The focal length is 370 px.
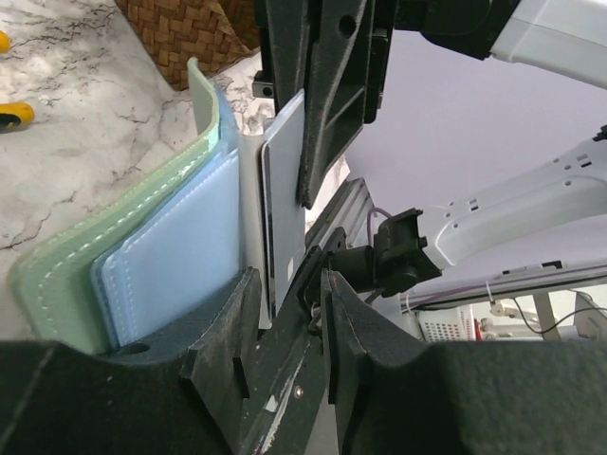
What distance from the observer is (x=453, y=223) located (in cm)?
40.8

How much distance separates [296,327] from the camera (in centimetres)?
41.4

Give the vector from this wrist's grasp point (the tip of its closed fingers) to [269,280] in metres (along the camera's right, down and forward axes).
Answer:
(-0.009, 0.001, 0.008)

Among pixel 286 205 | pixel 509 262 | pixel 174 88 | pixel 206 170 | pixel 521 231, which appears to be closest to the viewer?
pixel 206 170

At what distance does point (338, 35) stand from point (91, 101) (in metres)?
0.182

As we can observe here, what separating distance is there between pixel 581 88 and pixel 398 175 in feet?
1.055

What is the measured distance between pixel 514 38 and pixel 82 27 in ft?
0.967

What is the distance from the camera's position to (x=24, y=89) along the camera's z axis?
21.1 centimetres

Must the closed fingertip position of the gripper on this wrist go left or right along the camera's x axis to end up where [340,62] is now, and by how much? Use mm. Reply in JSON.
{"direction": "right", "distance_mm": 21}

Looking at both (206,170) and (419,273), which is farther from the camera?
(419,273)

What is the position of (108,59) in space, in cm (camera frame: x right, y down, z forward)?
(-14.5, -12.7, 27.0)

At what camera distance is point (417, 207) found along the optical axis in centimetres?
76.0

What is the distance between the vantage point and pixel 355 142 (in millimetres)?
739

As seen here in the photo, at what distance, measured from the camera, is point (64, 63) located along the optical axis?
0.781 ft

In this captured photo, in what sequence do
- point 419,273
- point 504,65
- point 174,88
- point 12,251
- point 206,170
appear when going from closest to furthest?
point 206,170
point 12,251
point 174,88
point 419,273
point 504,65

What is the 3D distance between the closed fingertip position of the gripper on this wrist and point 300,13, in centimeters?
11.5

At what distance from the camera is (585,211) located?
0.350m

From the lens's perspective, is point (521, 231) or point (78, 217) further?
point (521, 231)

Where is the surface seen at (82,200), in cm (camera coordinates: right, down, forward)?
(-13.8, -1.9, 22.7)

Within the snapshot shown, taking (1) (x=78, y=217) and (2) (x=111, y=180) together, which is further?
(2) (x=111, y=180)

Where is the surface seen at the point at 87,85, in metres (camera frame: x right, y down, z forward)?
(-0.148, -0.099, 0.249)

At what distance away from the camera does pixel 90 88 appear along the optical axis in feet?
0.822

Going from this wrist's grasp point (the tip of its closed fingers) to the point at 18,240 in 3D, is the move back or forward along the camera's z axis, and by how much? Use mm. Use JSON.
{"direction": "forward", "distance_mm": 42}

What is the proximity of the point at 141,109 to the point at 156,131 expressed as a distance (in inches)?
0.76

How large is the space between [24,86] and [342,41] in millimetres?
185

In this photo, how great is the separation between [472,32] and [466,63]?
44.3cm

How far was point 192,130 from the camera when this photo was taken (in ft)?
1.103
